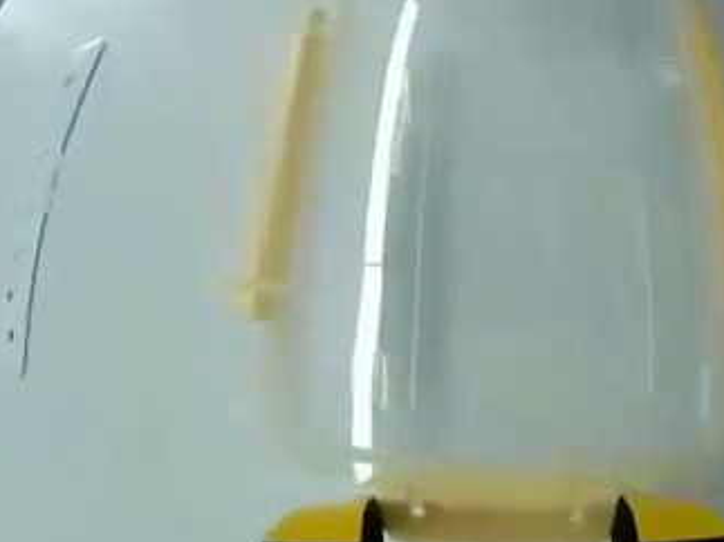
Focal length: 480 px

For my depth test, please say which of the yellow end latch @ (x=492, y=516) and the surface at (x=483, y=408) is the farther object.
the surface at (x=483, y=408)
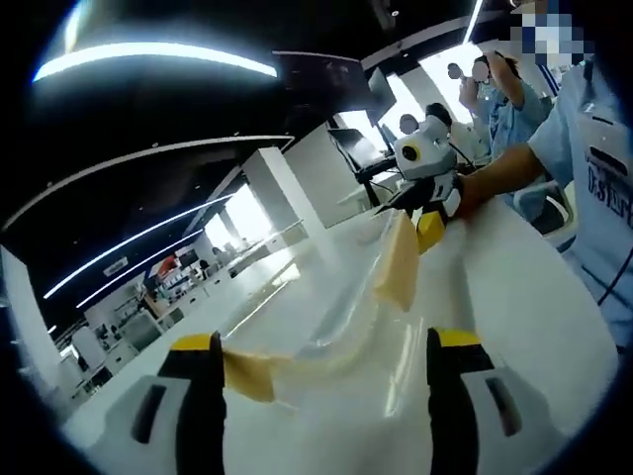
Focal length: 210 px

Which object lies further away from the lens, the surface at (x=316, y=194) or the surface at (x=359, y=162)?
the surface at (x=316, y=194)
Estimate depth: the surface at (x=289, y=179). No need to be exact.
443 cm
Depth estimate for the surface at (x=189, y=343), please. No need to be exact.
8 cm
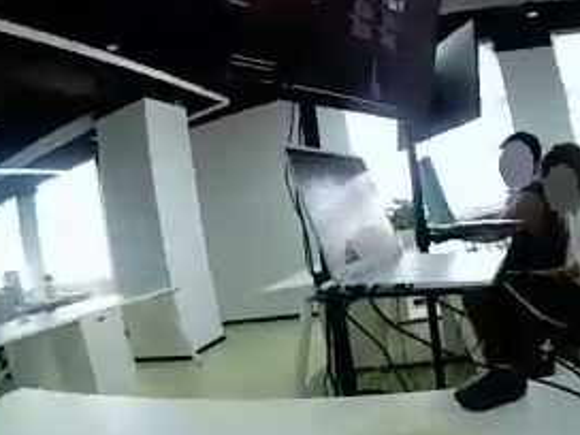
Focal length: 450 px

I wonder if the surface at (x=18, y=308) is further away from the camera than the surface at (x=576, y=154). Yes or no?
yes
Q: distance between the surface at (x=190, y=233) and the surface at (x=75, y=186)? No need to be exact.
188 cm
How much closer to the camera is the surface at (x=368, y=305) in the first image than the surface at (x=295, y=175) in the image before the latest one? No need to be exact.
477 cm
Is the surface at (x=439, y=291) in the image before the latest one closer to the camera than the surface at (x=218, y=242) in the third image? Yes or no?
yes
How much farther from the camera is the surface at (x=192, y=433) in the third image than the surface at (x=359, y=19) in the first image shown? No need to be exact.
30 cm
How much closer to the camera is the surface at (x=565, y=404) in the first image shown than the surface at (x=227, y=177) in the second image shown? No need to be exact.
452 cm
